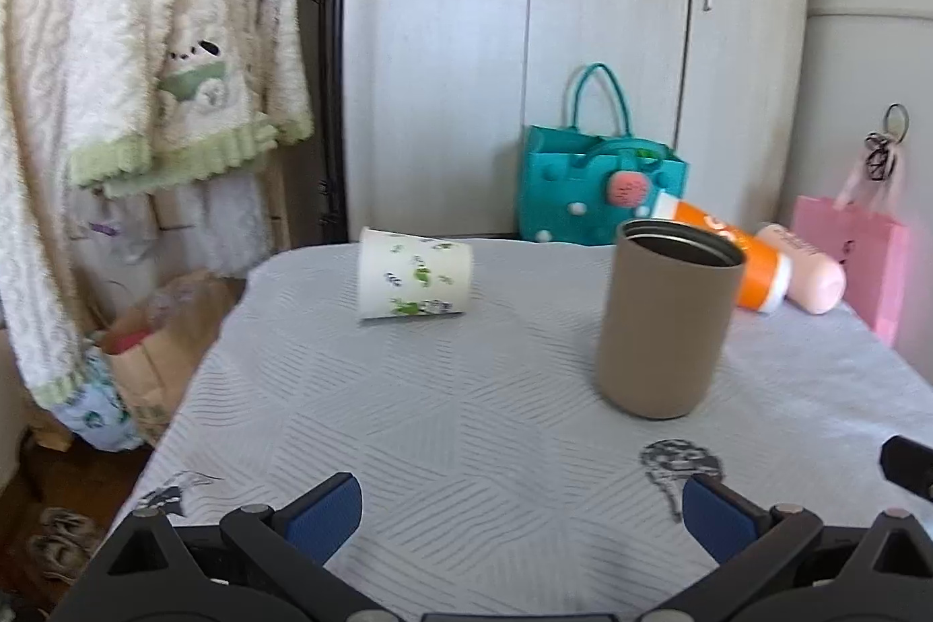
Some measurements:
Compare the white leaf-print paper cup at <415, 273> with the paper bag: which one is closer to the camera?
the white leaf-print paper cup
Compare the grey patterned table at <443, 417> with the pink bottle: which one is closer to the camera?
the grey patterned table
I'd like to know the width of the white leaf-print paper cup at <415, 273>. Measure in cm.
roughly 8.1 centimetres
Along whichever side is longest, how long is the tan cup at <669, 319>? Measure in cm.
roughly 11.7 centimetres
